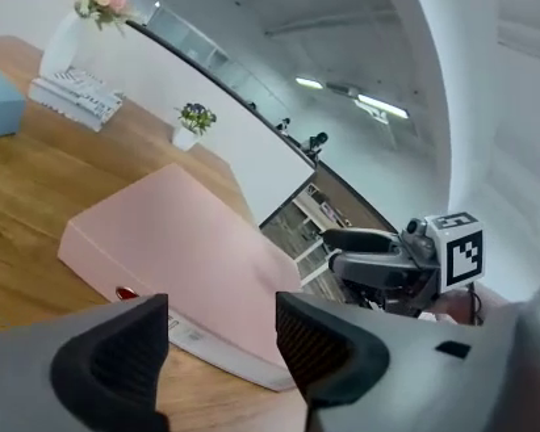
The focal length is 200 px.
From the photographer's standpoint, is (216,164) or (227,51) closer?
(216,164)

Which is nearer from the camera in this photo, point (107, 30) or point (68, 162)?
point (68, 162)

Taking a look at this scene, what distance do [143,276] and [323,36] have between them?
16.221 feet

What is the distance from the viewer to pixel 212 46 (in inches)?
158.10

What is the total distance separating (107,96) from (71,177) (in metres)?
0.31

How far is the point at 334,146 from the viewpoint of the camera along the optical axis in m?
5.24

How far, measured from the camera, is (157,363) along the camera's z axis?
0.07m

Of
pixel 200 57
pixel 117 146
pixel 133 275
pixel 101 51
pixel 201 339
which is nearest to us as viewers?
pixel 133 275

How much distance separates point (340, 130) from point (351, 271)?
5885 mm

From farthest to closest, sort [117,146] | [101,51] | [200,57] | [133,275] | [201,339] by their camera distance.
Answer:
[200,57]
[101,51]
[117,146]
[201,339]
[133,275]

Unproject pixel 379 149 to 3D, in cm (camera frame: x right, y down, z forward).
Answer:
(269.3, -154.1, 456.4)

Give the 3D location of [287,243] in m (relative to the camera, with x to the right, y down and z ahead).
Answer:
(0.261, 0.414, 3.038)

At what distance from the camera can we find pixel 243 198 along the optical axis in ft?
2.16

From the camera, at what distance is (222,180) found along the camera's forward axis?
2.044 feet

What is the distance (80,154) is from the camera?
0.21m

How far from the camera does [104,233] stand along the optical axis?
131 mm

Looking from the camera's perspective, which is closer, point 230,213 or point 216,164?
point 230,213

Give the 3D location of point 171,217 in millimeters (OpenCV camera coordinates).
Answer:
(-118, 3, 219)

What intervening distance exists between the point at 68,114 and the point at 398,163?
528.9 centimetres

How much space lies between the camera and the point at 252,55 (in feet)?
14.97

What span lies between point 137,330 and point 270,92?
660.1 cm

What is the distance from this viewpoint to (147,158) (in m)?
0.36

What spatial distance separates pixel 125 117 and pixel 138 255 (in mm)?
476
